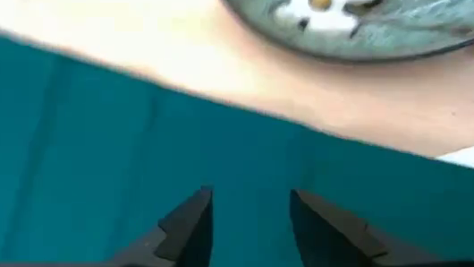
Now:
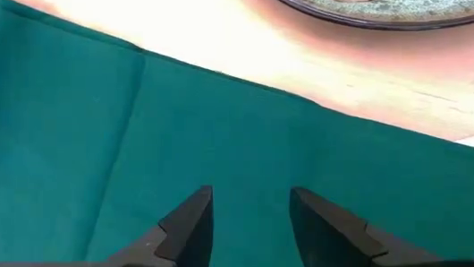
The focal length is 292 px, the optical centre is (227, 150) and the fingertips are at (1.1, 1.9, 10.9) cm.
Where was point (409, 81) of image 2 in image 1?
[393, 104]
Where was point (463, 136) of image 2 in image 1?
[443, 152]
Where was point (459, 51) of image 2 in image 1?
[438, 78]
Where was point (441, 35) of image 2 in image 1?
[418, 63]
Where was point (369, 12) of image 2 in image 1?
[347, 48]
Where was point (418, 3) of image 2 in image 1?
[389, 40]
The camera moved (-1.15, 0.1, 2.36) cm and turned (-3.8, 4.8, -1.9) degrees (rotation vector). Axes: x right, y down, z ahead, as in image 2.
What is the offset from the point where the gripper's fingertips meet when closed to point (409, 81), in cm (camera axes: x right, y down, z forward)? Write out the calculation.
Same point in image 1: (393, 104)
Lens distortion: small
Without the rotation = (393, 104) rotated by (3.8, -4.8, 1.9) degrees = (365, 91)
Disparity in x = 365 - 409 = -44 px
Pixels from centre = 365 - 227 = 138 px
Depth = (focal length · move right - pixels from centre · move ahead) / disparity = (292 · (-1.15) - 138 · 2.36) / (-44) = (-335.8 - 325.68) / (-44) = -661.48 / (-44) = 15.0 cm
Right of the camera ≈ 9.5 cm
Down from the camera ≈ -3.6 cm
From the fingertips = (right, down, depth) - fingertips = (9.5, -3.6, 15.0) - (1.1, 1.9, 10.9) = (8.4, -5.5, 4.1) cm
Would closing now pinch that exact spot? no
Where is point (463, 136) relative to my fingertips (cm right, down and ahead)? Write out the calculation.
Same point in image 1: (443, 152)
Lens distortion: small
Without the rotation = (443, 152) rotated by (3.8, -4.8, 1.9) degrees = (408, 139)
Disparity in x = 408 - 463 = -55 px
Pixels from centre = 408 - 227 = 181 px
Depth = (focal length · move right - pixels from centre · move ahead) / disparity = (292 · (-1.15) - 181 · 2.36) / (-55) = (-335.8 - 427.16) / (-55) = -762.96 / (-55) = 13.9 cm
Right of the camera ≈ 11.4 cm
Down from the camera ≈ -0.7 cm
From the fingertips = (right, down, depth) - fingertips = (11.4, -0.7, 13.9) - (1.1, 1.9, 10.9) = (10.3, -2.6, 3.0) cm
Would closing now pinch that exact spot? no
